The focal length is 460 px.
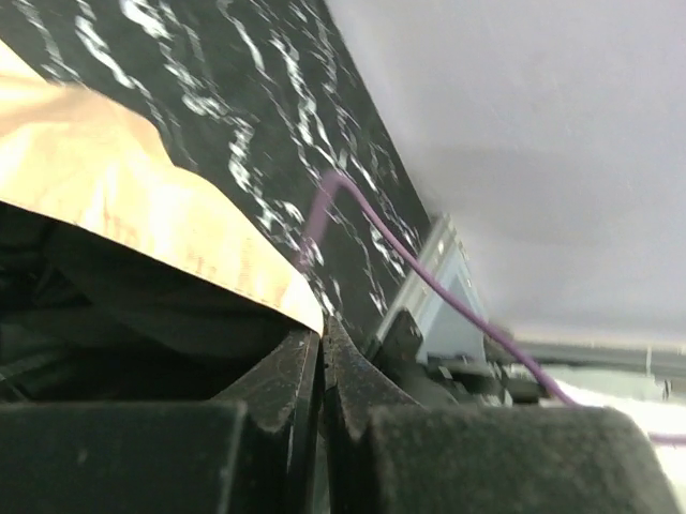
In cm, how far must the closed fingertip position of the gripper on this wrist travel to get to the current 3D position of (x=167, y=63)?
32.3

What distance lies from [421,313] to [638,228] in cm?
29.9

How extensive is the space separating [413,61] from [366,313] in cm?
31.4

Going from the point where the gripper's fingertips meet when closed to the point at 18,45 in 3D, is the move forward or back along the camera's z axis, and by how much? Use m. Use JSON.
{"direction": "forward", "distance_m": 0.146}

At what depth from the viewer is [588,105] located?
0.52 meters

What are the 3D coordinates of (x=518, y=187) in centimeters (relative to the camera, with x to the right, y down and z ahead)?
(23.6, -9.3, 63.4)

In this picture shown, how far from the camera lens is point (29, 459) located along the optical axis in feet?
0.10

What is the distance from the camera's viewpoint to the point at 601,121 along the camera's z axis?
528 millimetres

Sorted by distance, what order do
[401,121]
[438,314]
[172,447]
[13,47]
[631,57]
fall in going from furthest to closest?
[438,314] → [401,121] → [631,57] → [13,47] → [172,447]

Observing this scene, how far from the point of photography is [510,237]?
27.66 inches

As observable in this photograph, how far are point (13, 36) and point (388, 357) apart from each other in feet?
1.60

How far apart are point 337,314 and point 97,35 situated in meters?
0.35

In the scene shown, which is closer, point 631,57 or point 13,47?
point 13,47

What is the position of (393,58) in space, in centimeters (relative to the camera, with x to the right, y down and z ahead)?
(6.3, -24.6, 57.8)

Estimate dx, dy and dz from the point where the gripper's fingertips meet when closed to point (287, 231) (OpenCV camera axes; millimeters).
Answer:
(-49, -45, 329)

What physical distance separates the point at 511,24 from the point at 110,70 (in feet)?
1.32

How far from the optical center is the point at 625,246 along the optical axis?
630 mm

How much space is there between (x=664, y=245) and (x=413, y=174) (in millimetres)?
335

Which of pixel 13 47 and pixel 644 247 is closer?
pixel 13 47

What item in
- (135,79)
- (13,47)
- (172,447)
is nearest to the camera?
(172,447)

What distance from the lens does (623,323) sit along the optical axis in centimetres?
72.5

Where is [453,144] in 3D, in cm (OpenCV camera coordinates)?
(14.8, -15.1, 62.7)

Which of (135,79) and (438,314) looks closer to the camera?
(135,79)

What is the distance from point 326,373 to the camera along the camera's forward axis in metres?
0.09

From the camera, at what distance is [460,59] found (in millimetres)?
546

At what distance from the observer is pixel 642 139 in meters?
0.52

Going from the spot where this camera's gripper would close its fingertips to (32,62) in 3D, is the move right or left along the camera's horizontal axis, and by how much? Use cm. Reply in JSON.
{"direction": "left", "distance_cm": 20.0}
